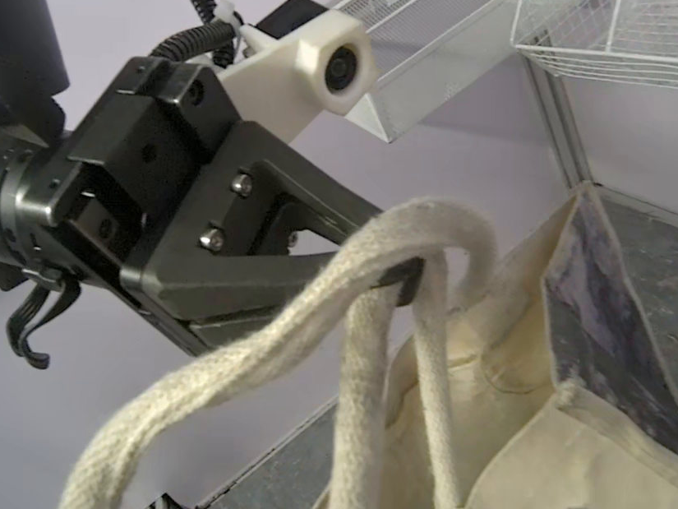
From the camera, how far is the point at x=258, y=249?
I'd estimate 0.204 m.

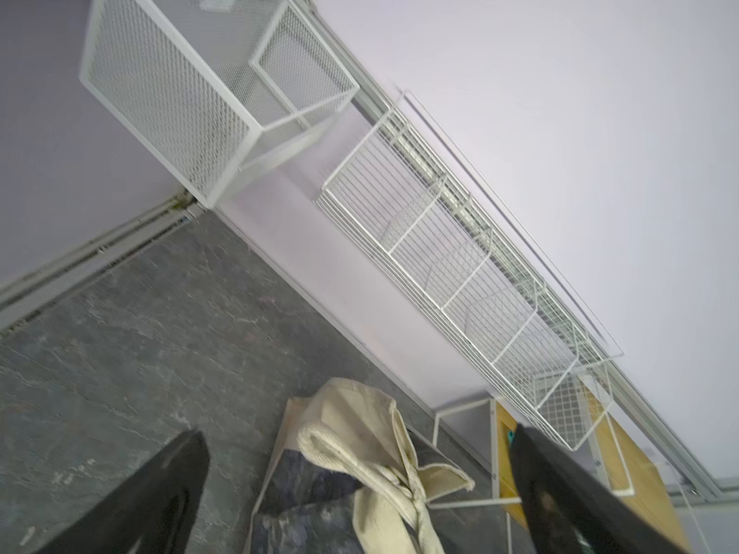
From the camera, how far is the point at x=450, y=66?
I'd estimate 0.435 m.

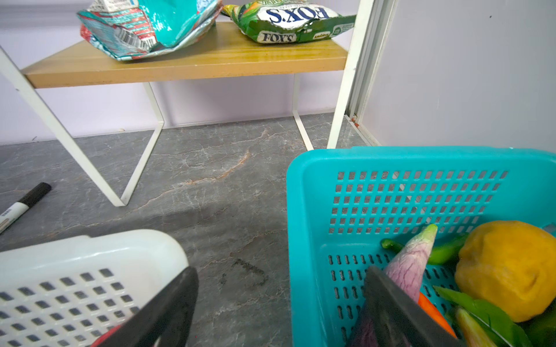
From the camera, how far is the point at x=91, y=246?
I'd estimate 0.117 m.

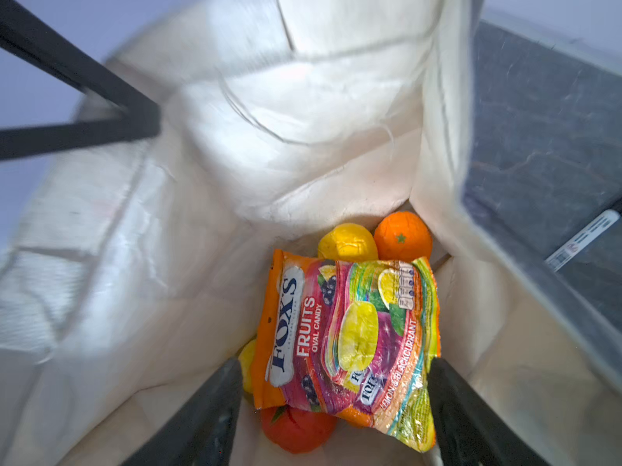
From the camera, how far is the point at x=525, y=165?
I'd estimate 0.295 m.

